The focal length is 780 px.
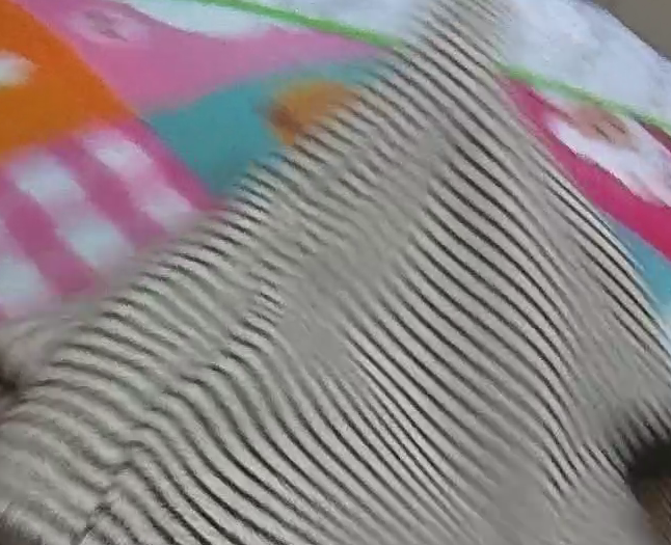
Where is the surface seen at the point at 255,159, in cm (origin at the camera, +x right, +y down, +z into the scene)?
(-2.9, -4.1, 28.0)

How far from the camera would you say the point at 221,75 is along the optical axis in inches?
12.10

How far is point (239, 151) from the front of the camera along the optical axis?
27.9 cm

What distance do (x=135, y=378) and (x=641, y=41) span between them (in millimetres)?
745

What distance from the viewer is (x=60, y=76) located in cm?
26.6

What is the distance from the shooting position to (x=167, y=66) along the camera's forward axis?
0.30 meters

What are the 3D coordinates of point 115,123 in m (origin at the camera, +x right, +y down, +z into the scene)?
(-0.076, -0.054, 0.262)

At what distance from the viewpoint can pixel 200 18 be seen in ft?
1.10

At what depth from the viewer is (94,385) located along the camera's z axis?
11.4 cm

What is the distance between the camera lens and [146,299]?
127 millimetres

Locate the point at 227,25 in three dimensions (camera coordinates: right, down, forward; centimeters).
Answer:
(-4.8, -11.4, 34.1)

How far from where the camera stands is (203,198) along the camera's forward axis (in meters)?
0.26

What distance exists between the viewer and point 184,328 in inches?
4.93
